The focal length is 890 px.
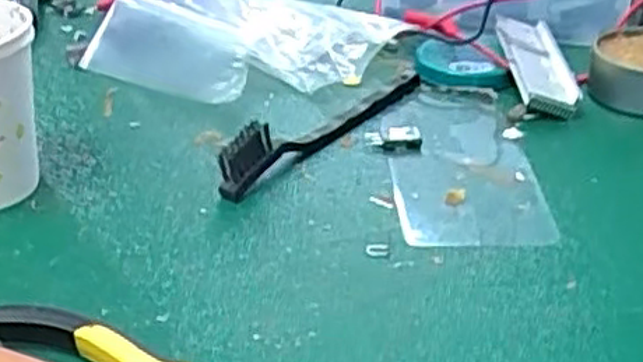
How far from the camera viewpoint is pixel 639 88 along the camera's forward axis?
0.517m

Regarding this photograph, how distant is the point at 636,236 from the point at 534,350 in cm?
10.0

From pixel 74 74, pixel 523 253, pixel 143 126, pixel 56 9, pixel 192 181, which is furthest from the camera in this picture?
pixel 56 9

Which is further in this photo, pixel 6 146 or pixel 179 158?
pixel 179 158

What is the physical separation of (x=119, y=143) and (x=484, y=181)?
0.201 metres

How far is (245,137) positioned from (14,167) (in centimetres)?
11.5

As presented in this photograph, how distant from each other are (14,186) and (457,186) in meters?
0.221

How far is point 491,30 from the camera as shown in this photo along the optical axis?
0.602 m

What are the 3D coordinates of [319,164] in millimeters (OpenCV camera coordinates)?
(-1, -9, 473)

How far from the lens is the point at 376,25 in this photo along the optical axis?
1.919 feet

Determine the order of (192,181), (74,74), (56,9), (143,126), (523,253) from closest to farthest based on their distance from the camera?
1. (523,253)
2. (192,181)
3. (143,126)
4. (74,74)
5. (56,9)

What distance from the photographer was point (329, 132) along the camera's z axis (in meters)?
0.493

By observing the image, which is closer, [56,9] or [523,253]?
[523,253]

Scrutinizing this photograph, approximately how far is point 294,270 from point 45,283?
113 mm

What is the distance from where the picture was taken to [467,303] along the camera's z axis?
0.373m

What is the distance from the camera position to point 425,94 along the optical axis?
1.788ft

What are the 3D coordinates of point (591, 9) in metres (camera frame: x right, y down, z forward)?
(0.187, -0.120, 0.641)

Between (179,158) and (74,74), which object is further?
(74,74)

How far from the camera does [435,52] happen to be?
1.873 feet

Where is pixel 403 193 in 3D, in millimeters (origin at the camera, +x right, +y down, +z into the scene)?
(40, 6, 450)

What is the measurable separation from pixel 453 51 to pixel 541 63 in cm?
5.3

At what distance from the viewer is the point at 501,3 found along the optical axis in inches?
23.10

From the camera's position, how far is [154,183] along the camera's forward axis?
1.522 ft
